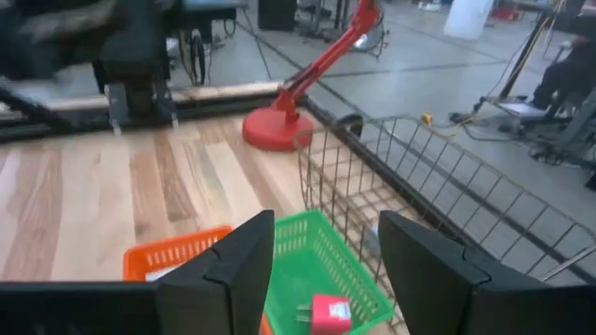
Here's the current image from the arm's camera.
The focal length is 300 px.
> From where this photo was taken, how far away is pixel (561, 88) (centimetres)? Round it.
About 279 cm.
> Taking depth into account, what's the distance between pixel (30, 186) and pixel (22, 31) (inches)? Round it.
About 13 in.
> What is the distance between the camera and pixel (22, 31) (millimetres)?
About 214 mm.
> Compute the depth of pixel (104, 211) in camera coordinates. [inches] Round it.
About 16 in.
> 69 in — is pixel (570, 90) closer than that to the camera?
No.
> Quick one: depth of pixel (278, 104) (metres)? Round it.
About 0.59 m.
